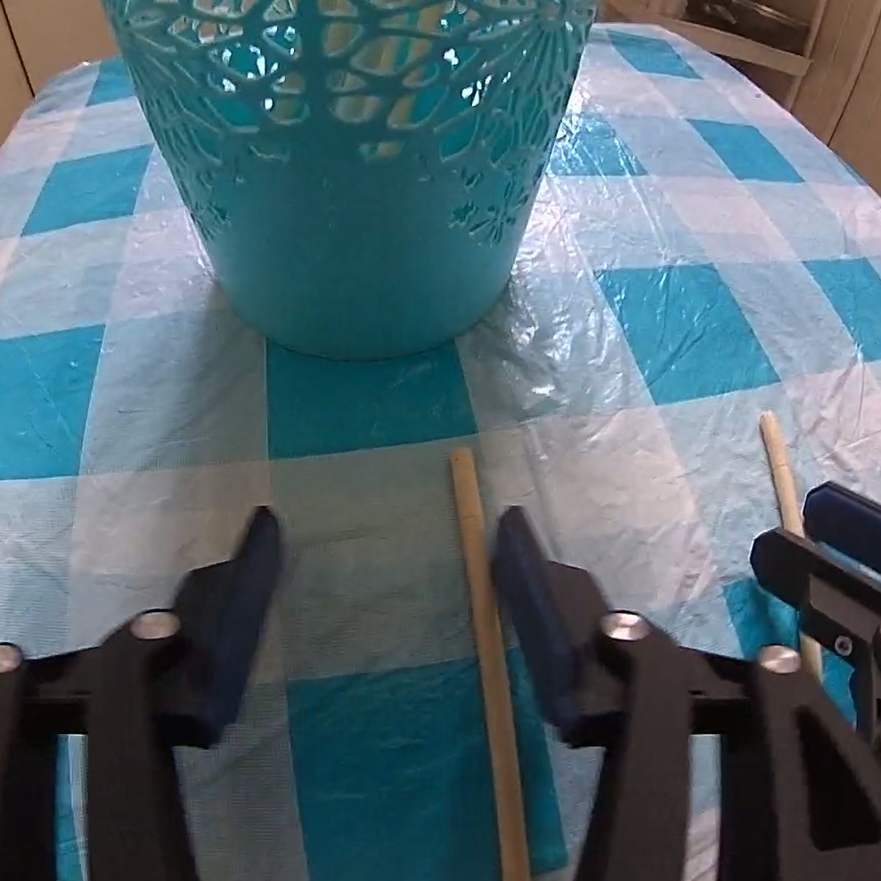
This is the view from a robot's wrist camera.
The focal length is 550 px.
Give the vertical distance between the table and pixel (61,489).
Measured up from the table, pixel (61,489) is at 0.000 m.
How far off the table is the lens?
The lens's height over the table is 0.126 m.
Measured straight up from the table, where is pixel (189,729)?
Relative to the table, the height of pixel (189,729) is 0.049 m.
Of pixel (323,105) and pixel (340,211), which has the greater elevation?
The one that's higher is pixel (323,105).
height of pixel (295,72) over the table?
Measured up from the table, pixel (295,72) is at 0.088 m.
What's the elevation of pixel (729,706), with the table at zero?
Pixel (729,706) is 0.049 m above the table.
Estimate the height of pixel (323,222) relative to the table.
Measured up from the table, pixel (323,222) is at 0.052 m.
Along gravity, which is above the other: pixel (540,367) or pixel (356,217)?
The one that's higher is pixel (356,217).
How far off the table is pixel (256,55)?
Pixel (256,55) is 0.091 m above the table.
